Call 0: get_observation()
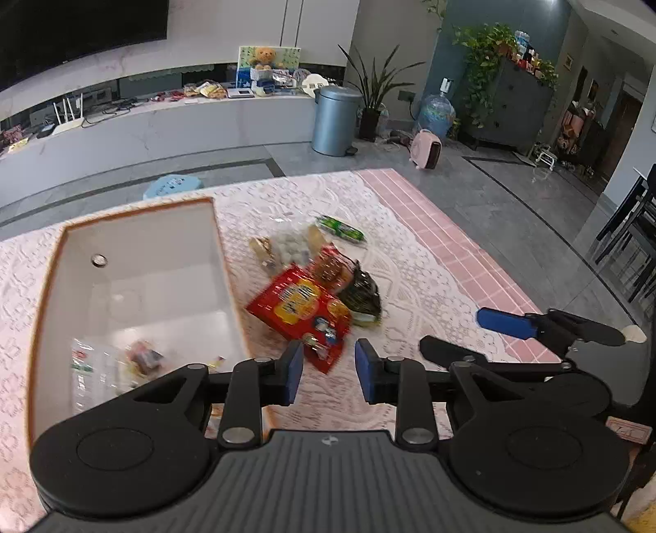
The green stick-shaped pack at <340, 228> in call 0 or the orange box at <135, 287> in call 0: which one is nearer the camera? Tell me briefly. Looks like the orange box.
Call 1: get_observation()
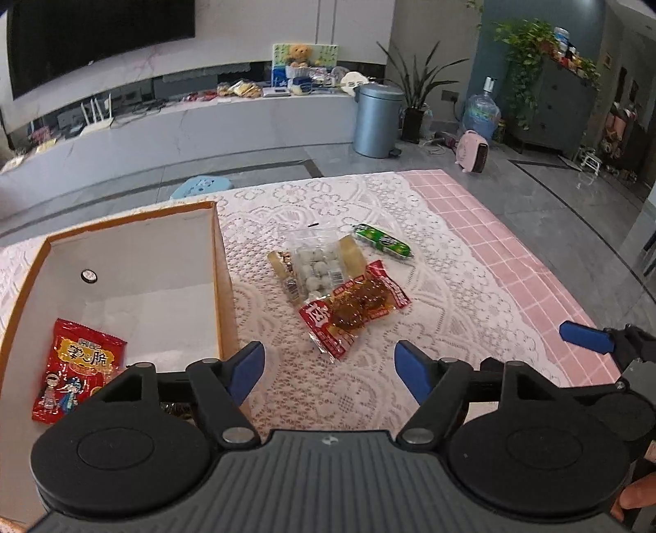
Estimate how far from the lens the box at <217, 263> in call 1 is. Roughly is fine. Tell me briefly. Roughly 231 mm.
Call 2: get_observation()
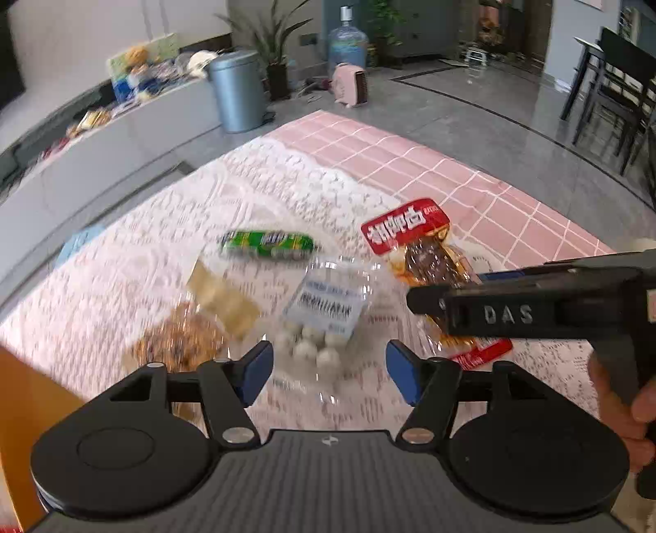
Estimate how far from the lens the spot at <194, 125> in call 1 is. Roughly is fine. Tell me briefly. About 1336 mm from the camera.
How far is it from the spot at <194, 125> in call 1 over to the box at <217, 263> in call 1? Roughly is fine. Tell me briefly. Roughly 1471 mm.
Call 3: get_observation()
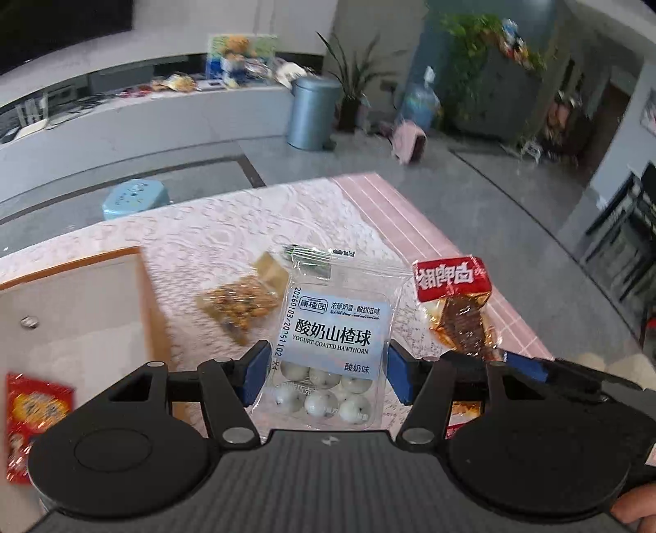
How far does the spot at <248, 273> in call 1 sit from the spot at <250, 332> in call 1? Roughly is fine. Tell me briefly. Just about 88 mm.
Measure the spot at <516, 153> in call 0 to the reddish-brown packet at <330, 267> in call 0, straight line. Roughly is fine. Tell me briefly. Approximately 3403 mm.
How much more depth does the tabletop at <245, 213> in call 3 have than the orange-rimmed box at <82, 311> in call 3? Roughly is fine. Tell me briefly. 221 mm behind.
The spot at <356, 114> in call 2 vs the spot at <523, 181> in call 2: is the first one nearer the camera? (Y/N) N
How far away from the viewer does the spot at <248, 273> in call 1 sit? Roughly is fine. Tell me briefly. Depth: 369 mm.
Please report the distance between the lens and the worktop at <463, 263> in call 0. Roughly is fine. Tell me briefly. Estimated at 534 mm.
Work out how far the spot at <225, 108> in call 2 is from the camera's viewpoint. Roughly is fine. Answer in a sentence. That's 1272 mm.
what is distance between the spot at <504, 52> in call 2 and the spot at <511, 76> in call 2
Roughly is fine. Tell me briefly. Close to 1562 mm.
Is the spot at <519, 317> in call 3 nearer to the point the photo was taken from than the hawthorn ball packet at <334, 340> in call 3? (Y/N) N
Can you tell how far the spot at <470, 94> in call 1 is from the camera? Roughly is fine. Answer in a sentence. It's about 1959 mm away.
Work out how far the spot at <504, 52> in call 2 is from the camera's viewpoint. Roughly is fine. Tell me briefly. Roughly 3160 mm.
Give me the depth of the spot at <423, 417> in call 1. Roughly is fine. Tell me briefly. Close to 65 mm.
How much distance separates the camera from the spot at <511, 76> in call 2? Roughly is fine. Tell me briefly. 2415 mm from the camera.
